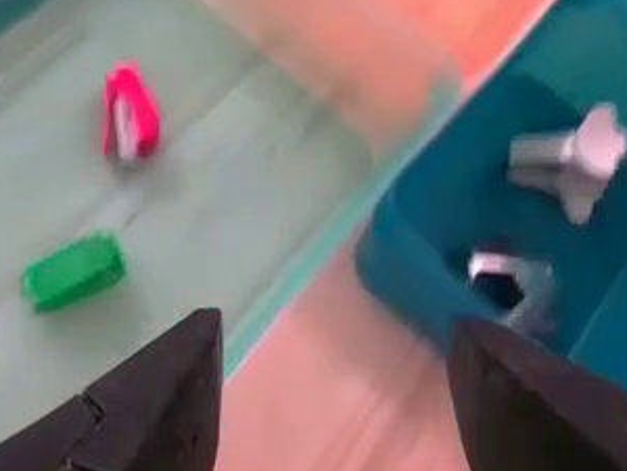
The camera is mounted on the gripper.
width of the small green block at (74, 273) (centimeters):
2.1
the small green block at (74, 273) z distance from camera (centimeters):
25.6
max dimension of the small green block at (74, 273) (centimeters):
4.0
